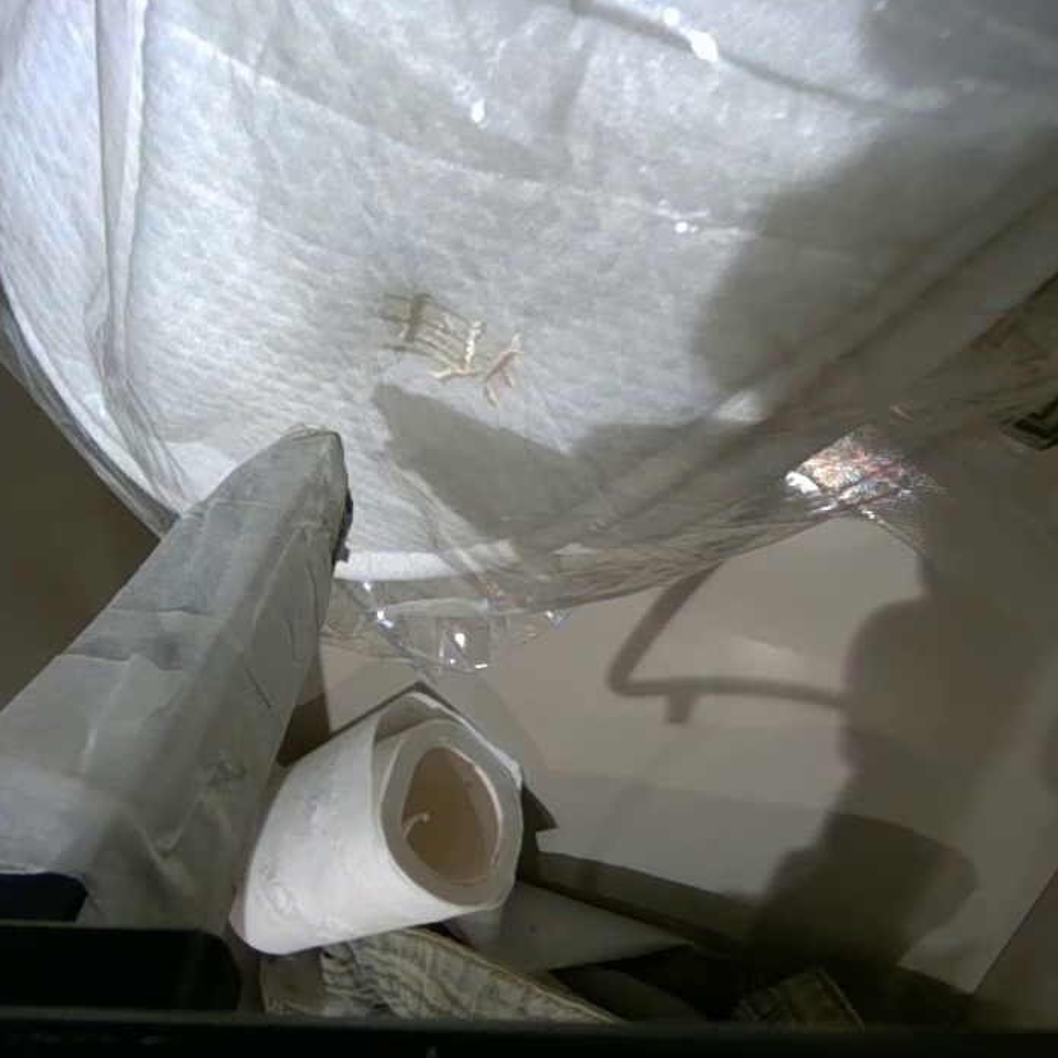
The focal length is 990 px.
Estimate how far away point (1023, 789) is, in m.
0.261
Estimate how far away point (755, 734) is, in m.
0.281
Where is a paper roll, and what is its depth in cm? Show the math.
Position in the image: (395, 839)
Endpoints: (347, 726), (392, 932)
Size in the image = √((392 - 347)² + (932 - 726)²) = 211 px
Real size ≈ 6.5 cm
Depth = focal length × real size / size in the image = 990 × 6.5 / 211 = 30.5 cm
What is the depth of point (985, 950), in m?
0.304
